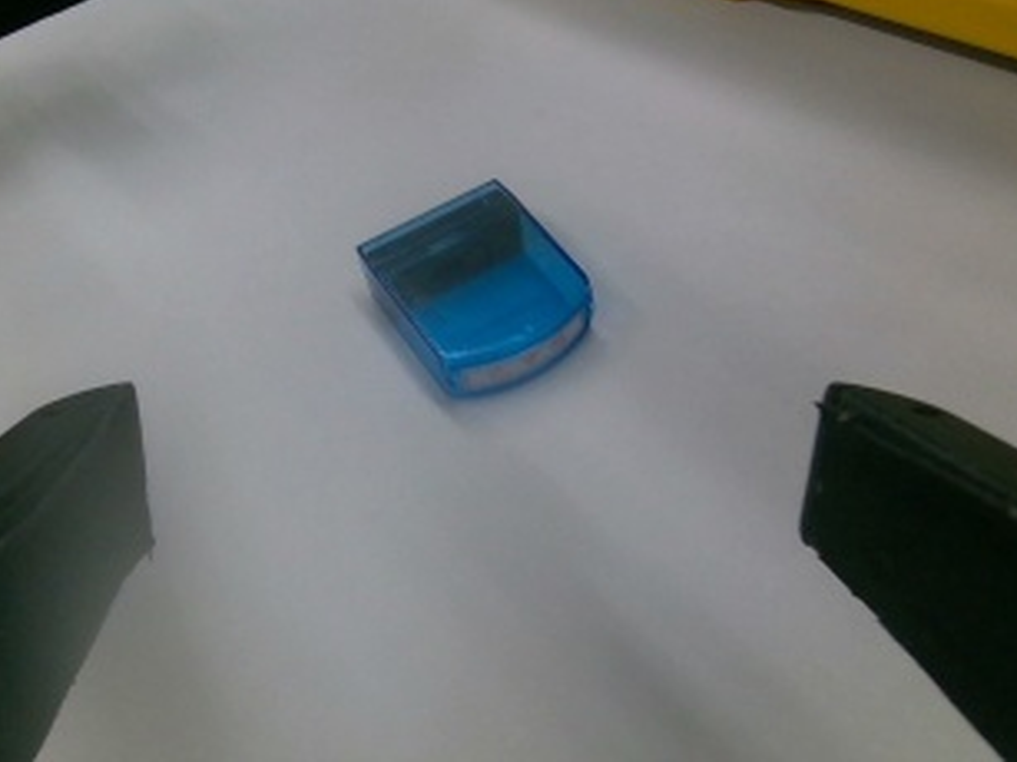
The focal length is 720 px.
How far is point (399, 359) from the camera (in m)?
0.215
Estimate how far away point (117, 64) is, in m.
0.382
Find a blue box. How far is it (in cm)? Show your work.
Pixel: (472, 286)
Endpoints: (400, 333), (566, 251)
Size in the image = √((566 − 400)² + (333 − 251)²) = 185 px
Actual size ≈ 5.2 cm
Distance from the camera = focal length × actual size / size in the image = 720 × 5.2 / 185 = 20.2 cm
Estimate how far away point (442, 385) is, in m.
0.203
